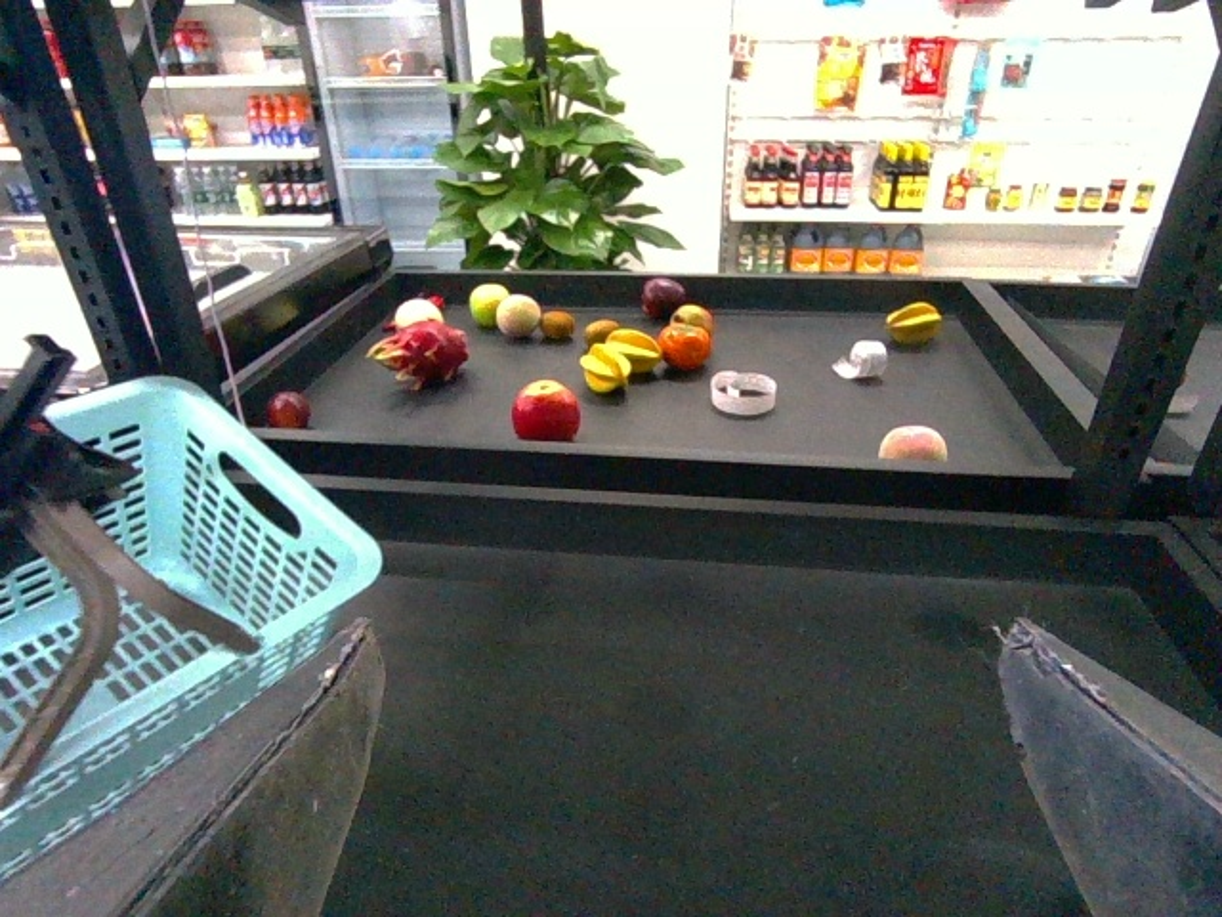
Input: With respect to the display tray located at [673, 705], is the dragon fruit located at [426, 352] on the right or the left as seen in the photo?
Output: Left.
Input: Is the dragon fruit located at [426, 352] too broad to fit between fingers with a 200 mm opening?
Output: No.
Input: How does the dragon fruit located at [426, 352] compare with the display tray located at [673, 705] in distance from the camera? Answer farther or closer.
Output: Farther.
